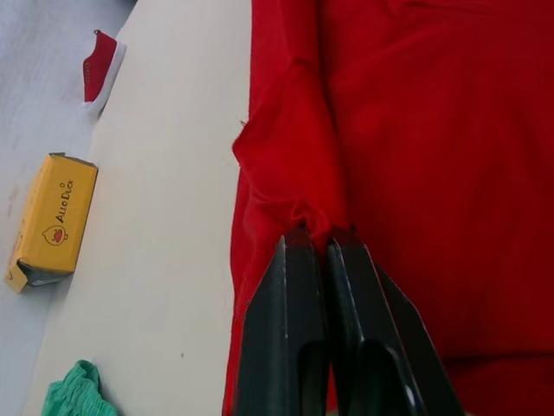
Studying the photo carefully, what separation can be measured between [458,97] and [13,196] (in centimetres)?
66.4

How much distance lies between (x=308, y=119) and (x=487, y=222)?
0.069m

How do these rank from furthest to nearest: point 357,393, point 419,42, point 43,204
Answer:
point 43,204 → point 419,42 → point 357,393

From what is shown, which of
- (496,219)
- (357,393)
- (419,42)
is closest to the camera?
(357,393)

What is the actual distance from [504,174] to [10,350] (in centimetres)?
63.4

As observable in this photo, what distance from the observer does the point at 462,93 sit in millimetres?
120

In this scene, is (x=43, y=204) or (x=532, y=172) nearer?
(x=532, y=172)

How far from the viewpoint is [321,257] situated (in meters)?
0.078

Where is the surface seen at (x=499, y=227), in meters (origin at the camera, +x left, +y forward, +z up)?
(-0.064, 0.097, -0.006)

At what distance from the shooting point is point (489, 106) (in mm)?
114

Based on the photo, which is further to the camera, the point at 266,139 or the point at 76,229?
the point at 76,229

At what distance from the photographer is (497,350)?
0.087 meters

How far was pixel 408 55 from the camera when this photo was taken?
0.138 meters

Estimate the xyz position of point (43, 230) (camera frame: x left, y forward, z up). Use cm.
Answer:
(30.4, 43.6, -3.1)

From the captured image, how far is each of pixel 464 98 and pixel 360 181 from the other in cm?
4.7

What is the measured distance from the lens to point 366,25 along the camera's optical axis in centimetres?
16.3

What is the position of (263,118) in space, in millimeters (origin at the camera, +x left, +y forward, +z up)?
(6, 148, 39)

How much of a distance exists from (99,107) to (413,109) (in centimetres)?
70.2

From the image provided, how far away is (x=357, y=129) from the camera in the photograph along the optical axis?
13.3 centimetres

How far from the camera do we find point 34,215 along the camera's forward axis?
0.433m

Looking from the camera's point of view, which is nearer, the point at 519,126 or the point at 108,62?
the point at 519,126

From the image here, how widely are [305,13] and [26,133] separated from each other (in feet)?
2.074

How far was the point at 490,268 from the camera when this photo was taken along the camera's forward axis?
92 millimetres
